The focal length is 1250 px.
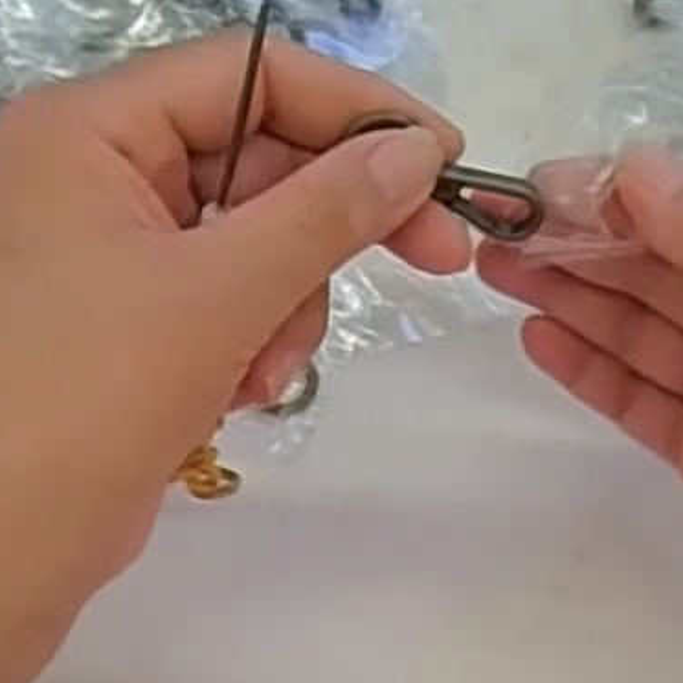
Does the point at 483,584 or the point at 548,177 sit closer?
the point at 548,177

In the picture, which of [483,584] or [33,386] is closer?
[33,386]

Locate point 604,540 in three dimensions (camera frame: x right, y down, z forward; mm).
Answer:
(76, 58, 357)

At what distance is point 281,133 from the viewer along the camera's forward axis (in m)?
0.295

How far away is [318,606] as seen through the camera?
0.353 m

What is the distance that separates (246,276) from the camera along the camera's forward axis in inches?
10.10

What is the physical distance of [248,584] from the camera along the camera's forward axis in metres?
0.353

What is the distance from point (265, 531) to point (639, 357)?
0.117m

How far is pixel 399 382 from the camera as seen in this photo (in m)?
0.388

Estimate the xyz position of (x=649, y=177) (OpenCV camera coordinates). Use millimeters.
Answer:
(73, -39, 298)

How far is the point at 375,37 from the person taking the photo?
17.66 inches

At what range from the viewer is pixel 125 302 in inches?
9.65

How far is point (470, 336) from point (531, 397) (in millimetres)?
28

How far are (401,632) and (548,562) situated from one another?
4.7 cm

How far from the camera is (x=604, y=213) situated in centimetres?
30.1

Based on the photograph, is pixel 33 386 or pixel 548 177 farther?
pixel 548 177

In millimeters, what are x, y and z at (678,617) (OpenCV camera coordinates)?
(93, 76, 340)

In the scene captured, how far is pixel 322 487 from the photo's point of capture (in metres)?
0.370

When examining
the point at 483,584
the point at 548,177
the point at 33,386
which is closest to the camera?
the point at 33,386

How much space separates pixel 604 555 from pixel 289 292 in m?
0.143

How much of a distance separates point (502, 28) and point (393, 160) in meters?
0.200

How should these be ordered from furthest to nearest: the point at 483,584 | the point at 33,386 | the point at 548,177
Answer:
the point at 483,584 > the point at 548,177 > the point at 33,386

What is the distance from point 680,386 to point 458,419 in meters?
0.073
